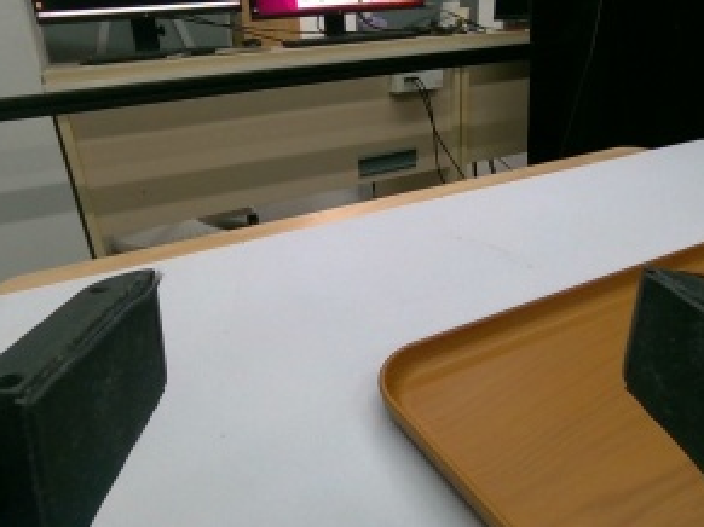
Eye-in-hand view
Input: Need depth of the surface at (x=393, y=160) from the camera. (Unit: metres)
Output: Along the camera's viewing axis, the surface at (x=393, y=160) is 1.644 m out.
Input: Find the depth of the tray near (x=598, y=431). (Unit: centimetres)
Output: The tray near (x=598, y=431) has a depth from the camera of 21.6 cm.
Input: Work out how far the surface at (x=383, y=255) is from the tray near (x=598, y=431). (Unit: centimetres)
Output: Going straight from the surface at (x=383, y=255) to the tray near (x=598, y=431) covers 21.6 cm.
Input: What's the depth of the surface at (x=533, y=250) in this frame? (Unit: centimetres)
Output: From the viewpoint of this photo, the surface at (x=533, y=250) is 39.1 cm away.
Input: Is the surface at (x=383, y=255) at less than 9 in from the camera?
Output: No.
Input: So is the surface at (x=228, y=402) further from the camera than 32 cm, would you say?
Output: No.
